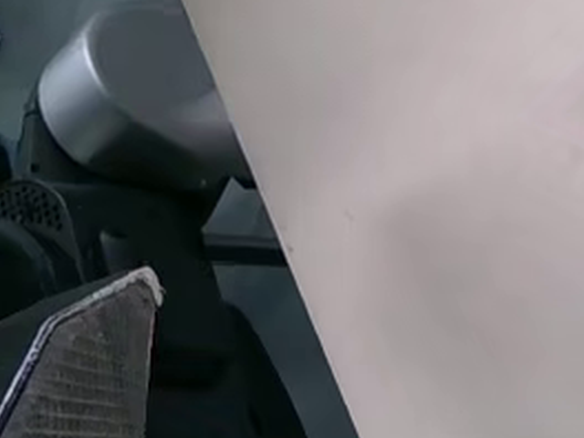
Question: What distance is the spot at pixel (551, 209) from the camera at?
Answer: 0.15 meters

Question: The spot at pixel (523, 138) — depth?
Answer: 0.16 meters

Question: Please determine how far apart the spot at pixel (523, 138) and the spot at pixel (558, 7) are.
Answer: 0.03 meters

Question: Depth estimate for the spot at pixel (142, 332), please.
Answer: 0.10 meters

Question: Which is farther away in this picture, the spot at pixel (520, 290) or the spot at pixel (96, 80)?
Answer: The spot at pixel (96, 80)

Question: Next, the distance between the spot at pixel (142, 332) and the spot at pixel (96, 80).
Answer: 0.31 meters

Question: In this picture, how far from the camera is the spot at pixel (558, 7)?
Answer: 0.16 meters

Question: I'd like the distance from the camera to the spot at pixel (507, 315).
Answer: 0.15 meters

